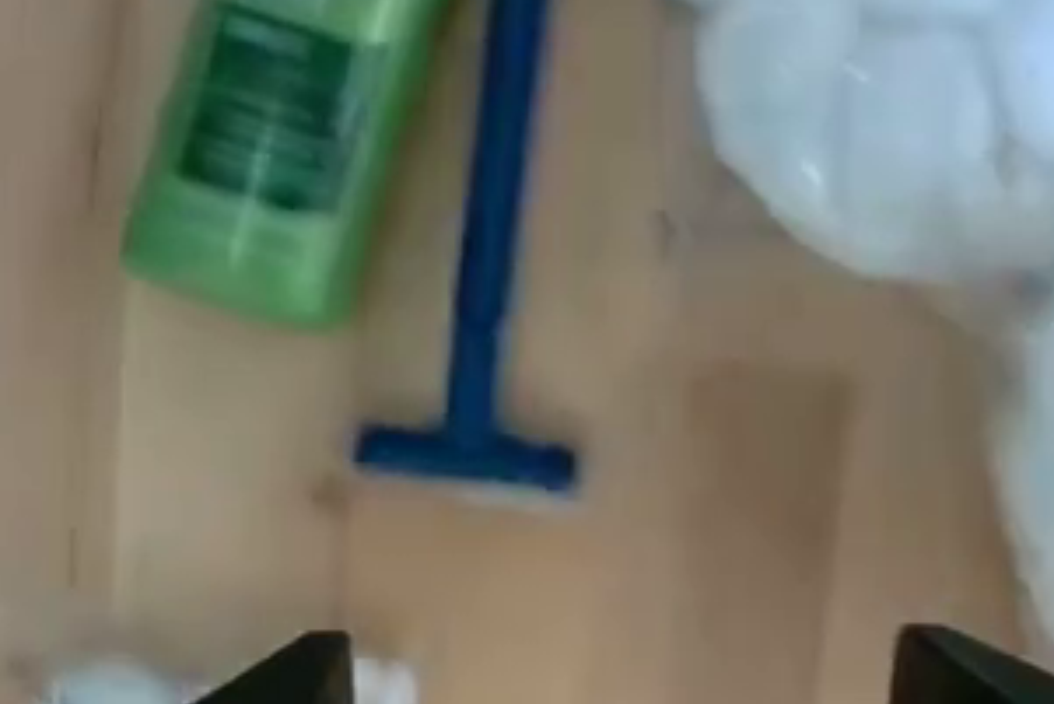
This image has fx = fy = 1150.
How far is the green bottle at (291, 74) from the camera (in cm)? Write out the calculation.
Physical size ≈ 3.6 cm
Endpoints: (188, 43), (412, 112)
Size in pixels = √((412 - 188)² + (112 - 43)²) = 234 px
Distance from the camera = focal length · physical size / size in pixels = 1150 · 3.6 / 234 = 17.7 cm
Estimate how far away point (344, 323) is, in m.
0.206
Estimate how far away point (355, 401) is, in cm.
20.7
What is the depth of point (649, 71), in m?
0.197
